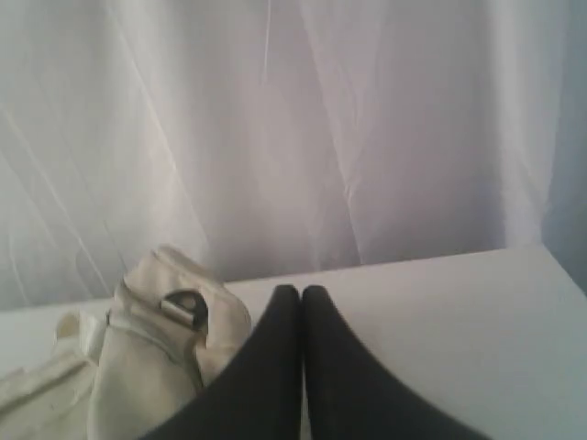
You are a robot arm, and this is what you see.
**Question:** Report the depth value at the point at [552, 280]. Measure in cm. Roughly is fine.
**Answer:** Its depth is about 61 centimetres.

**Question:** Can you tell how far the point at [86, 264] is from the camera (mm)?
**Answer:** Roughly 783 millimetres from the viewpoint.

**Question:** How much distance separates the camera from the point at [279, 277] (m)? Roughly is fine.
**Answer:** Approximately 0.72 metres.

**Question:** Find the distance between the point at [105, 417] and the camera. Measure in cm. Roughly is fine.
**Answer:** Its depth is about 34 centimetres.

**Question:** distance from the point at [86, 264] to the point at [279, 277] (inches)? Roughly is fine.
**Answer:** It comes to 13 inches.

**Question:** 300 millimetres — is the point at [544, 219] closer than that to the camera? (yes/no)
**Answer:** No.

